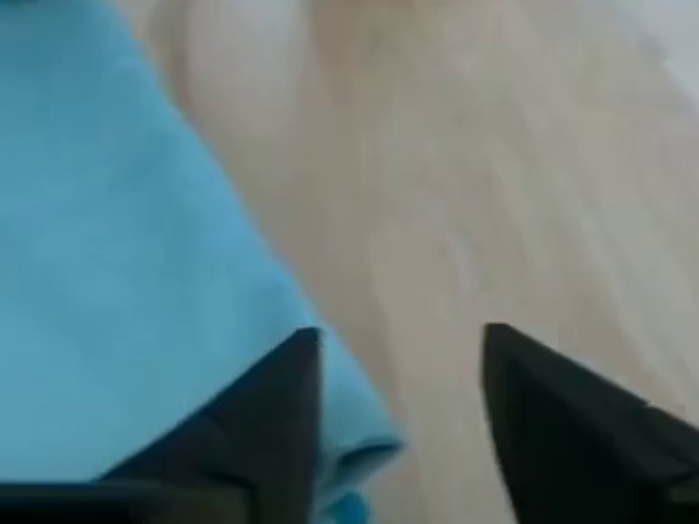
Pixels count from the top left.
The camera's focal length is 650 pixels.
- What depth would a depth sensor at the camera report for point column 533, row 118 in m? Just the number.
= 0.227
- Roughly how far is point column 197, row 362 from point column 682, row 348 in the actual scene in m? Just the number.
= 0.125
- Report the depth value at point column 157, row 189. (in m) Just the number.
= 0.175
